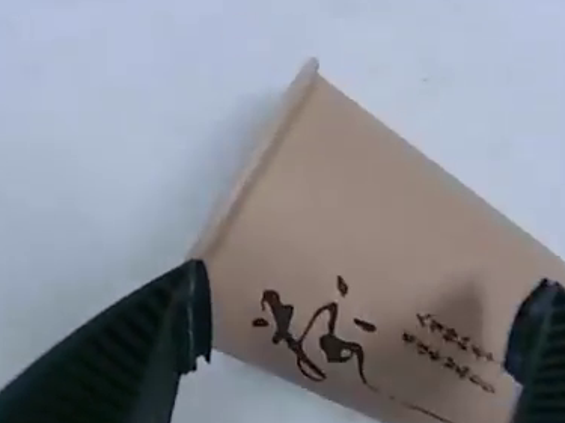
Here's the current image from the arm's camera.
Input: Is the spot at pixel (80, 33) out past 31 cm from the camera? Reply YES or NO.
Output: NO.
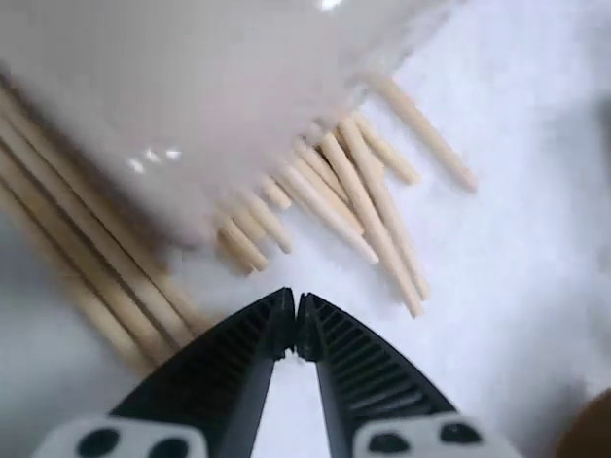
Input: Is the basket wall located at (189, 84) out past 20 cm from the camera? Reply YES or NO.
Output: NO.
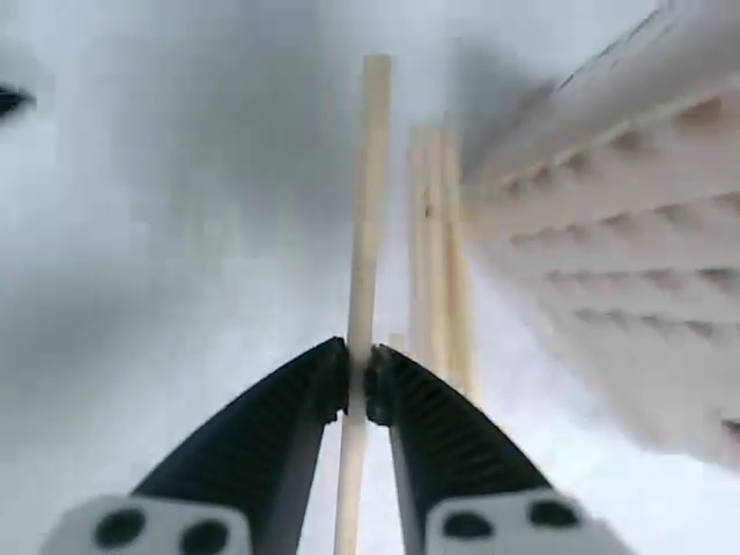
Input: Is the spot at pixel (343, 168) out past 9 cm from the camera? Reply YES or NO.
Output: YES.
